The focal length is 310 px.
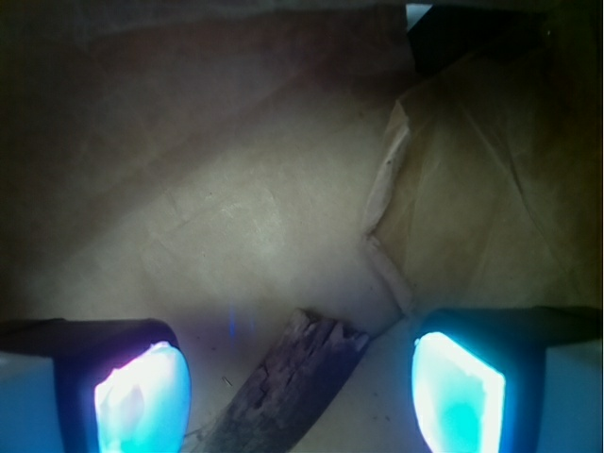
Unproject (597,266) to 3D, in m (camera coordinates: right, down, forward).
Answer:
(0.099, 0.011, 0.088)

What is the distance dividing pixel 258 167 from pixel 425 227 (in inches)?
2.15

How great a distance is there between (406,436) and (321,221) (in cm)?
7.4

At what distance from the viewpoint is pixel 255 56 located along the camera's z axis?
0.290 ft

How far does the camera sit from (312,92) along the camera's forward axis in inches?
3.79

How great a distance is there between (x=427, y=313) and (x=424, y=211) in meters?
0.031

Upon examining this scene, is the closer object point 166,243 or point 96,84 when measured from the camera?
point 96,84

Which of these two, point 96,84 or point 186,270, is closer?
point 96,84

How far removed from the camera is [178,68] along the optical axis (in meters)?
0.083

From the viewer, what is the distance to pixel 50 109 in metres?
0.077

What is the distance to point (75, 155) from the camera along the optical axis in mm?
87

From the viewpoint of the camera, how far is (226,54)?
0.086m

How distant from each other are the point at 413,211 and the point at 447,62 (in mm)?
45

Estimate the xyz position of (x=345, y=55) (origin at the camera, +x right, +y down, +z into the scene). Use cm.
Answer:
(1.8, -5.3, 9.2)

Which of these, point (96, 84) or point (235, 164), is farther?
point (235, 164)

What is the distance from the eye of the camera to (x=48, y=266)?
3.90 inches

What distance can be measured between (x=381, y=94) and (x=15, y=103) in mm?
102

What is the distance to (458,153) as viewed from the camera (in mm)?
93

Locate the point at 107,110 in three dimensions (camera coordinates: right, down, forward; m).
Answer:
(-0.050, -0.033, 0.084)

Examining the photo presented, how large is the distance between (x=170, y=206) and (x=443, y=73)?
0.308ft

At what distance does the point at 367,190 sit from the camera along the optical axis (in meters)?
0.098
